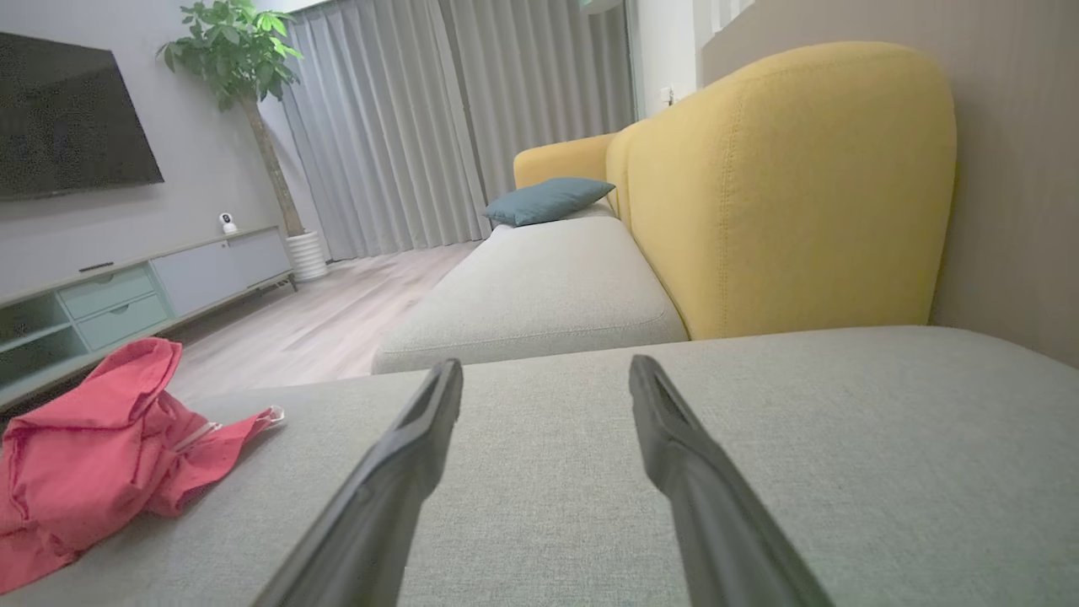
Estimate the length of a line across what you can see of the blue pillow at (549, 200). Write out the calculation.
Physical span ≈ 53.2 cm
Edge pixels: (491, 219), (607, 182)
Apparent span = sqrt((607 - 491)^2 + (219 - 182)^2) = 122 px
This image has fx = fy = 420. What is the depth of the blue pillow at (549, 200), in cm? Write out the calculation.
Distance from the camera = focal length * physical span / apparent span = 420 * 53.2 / 122 = 183.1 cm
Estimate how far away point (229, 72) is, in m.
2.770
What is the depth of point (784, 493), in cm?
25.7
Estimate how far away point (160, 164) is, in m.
2.488
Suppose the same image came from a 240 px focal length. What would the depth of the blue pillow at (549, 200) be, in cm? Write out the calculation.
Distance from the camera = focal length * physical span / apparent span = 240 * 53.2 / 122 = 104.7 cm
